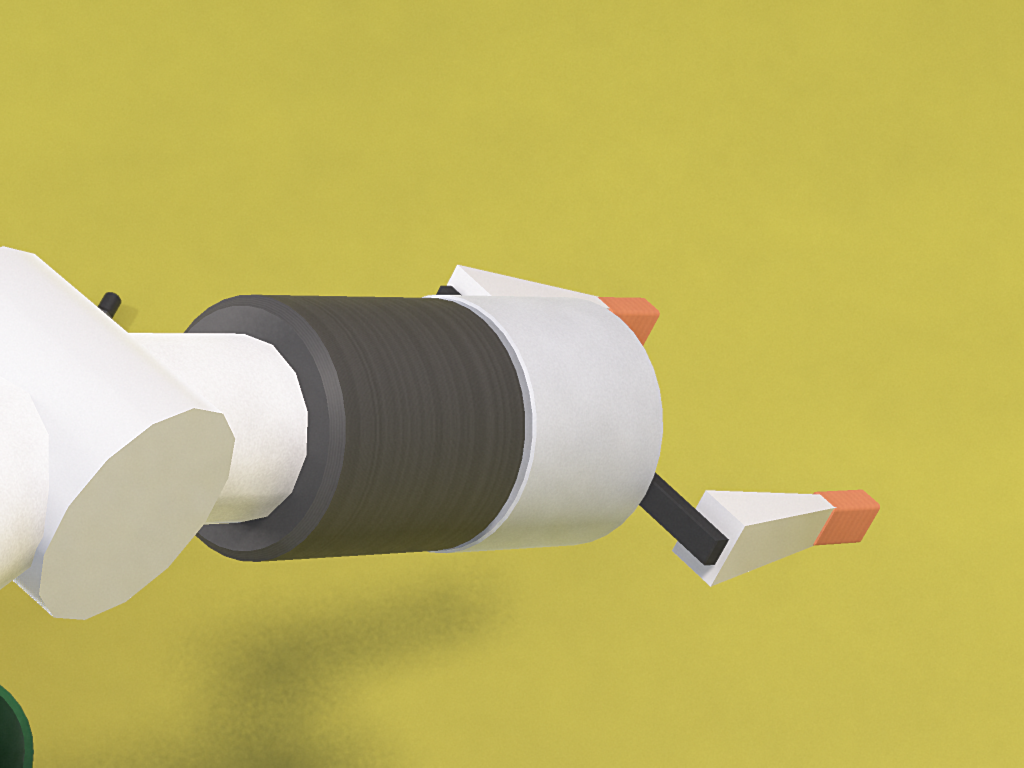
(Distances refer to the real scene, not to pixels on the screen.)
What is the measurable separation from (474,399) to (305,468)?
0.059 m

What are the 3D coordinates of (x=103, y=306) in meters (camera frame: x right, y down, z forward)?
(-0.163, -0.031, 1.431)

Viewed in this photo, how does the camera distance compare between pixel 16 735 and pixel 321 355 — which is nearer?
pixel 321 355

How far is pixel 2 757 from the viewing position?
124.9cm

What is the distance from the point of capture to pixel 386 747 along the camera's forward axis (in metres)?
1.324

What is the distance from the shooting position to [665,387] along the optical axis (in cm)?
142.4

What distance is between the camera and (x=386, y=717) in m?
1.331

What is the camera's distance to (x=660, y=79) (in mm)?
1519

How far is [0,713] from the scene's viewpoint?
123.1cm

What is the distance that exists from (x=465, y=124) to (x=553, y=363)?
19.86 inches

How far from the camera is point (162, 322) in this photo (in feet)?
4.713

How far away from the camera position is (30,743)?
3.978 feet

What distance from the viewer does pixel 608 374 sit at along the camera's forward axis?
1025 mm

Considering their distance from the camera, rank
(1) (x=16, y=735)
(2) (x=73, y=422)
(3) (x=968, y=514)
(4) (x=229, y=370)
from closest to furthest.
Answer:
(2) (x=73, y=422) → (4) (x=229, y=370) → (1) (x=16, y=735) → (3) (x=968, y=514)

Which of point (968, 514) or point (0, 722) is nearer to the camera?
point (0, 722)

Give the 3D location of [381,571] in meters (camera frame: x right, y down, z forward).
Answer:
(-0.050, 0.072, 1.369)

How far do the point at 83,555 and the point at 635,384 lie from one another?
0.209 metres

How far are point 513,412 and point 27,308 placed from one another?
0.158 meters

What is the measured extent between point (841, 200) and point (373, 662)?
0.966 ft

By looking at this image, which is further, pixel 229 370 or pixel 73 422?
pixel 229 370

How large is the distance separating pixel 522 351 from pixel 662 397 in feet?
1.390

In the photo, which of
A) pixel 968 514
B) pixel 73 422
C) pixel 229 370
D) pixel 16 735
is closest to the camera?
pixel 73 422

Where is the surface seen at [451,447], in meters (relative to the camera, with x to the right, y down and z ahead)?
(-0.016, 0.017, 0.972)
